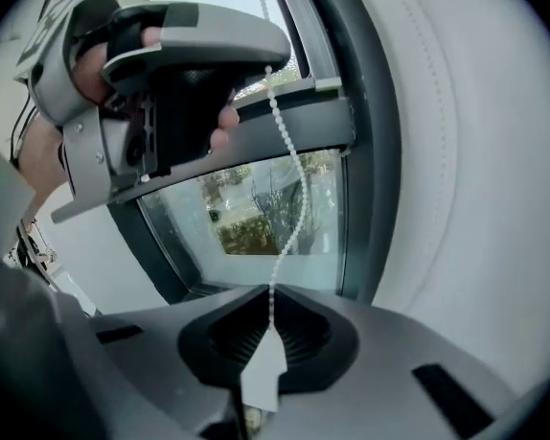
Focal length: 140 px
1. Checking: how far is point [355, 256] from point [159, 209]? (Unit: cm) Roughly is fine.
About 73 centimetres apart.
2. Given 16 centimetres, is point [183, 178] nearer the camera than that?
No
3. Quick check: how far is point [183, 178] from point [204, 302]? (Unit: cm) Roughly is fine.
roughly 27 centimetres
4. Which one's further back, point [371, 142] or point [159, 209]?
Point [159, 209] is deeper.
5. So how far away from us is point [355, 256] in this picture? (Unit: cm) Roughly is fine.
Somewhere near 26 centimetres.
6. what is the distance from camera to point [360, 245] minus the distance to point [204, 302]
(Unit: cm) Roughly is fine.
Point [360, 245] sits 15 centimetres further back.
